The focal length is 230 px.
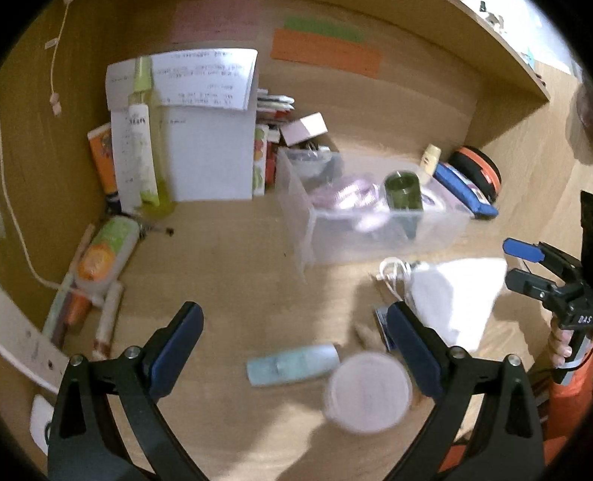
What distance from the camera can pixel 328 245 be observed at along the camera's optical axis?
22.6 centimetres

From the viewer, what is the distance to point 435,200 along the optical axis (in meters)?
0.28

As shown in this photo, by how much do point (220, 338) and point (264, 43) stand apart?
1.397 ft

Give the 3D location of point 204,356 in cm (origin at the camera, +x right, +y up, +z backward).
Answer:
(-7.5, -9.4, -15.9)

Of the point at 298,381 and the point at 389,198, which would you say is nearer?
the point at 298,381

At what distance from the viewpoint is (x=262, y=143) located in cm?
30.2

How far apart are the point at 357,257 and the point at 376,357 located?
0.422ft

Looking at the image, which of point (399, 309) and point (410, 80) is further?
point (410, 80)

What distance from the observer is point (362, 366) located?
0.14 metres

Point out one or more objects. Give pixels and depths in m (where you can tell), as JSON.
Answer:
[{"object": "pale blue tube", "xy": [291, 364], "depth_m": 0.154}, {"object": "white cloth pouch", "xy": [452, 297]}, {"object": "white file holder", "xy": [205, 155], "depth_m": 0.279}, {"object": "round white jar", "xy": [369, 392], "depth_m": 0.127}]

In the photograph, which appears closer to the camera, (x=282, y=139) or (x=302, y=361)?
(x=302, y=361)

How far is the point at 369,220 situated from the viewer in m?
0.21

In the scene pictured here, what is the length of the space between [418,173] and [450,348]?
37.5 centimetres

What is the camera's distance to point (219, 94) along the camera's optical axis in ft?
0.65

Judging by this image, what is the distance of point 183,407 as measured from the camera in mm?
122

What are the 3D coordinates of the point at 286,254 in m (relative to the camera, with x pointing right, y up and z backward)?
(-0.011, -0.016, -0.260)

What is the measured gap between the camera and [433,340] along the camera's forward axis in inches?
2.83

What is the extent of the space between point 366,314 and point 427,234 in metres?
0.14
